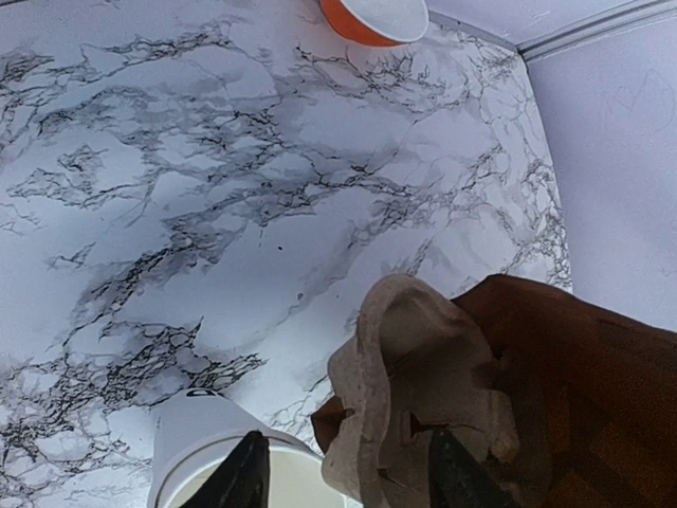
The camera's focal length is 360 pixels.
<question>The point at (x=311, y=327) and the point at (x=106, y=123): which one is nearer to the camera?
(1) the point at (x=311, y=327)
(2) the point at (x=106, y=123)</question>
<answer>2</answer>
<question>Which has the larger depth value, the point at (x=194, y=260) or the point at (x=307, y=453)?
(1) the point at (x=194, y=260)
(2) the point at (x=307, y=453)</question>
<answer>1</answer>
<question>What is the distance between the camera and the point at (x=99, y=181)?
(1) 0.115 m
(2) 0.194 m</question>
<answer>2</answer>
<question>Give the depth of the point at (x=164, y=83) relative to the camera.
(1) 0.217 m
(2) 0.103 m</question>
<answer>1</answer>
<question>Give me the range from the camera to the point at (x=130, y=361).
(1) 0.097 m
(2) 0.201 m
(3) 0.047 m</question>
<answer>2</answer>
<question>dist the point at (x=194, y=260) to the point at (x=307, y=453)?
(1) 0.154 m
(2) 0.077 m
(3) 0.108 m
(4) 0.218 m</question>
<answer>1</answer>
